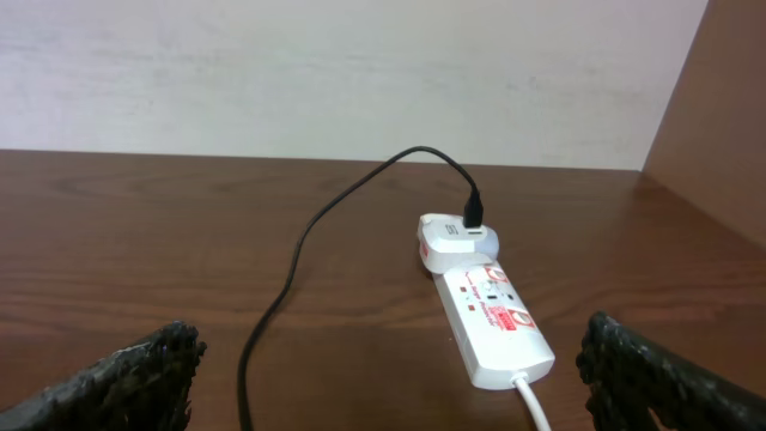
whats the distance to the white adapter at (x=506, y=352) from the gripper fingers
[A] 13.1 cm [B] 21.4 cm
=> [B] 21.4 cm
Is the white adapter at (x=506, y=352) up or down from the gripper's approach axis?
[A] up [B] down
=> [B] down
